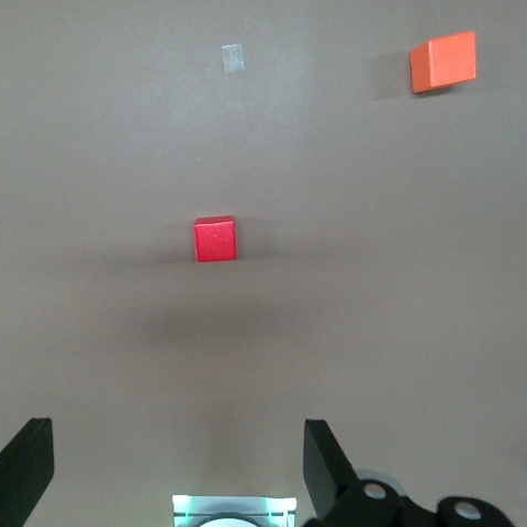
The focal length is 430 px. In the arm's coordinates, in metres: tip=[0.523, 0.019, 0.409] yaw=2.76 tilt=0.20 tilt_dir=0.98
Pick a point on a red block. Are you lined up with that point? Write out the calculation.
Red block: pixel (216, 244)
Spot straight below the gripper: (209, 235)
Offset right in the image ~ 0.009 m
Offset up in the image ~ -0.011 m
Image right, in the arm's axes = (cos(yaw), sin(yaw)) = (cos(2.76), sin(2.76)) = (-0.928, 0.372)
Image up, in the arm's axes = (-sin(yaw), cos(yaw)) = (-0.372, -0.928)
Move = offset right * image right + offset up * image up = 0.009 * (-0.928, 0.372) + (-0.011) * (-0.372, -0.928) = (-0.004, 0.014) m
New position = tip + move = (0.523, 0.019) + (-0.004, 0.014) = (0.519, 0.033) m
Distance to move = sqrt((-0.004)**2 + 0.014**2) = 0.015 m
Lined up (within 0.02 m)? 0.015 < 0.02, so yes
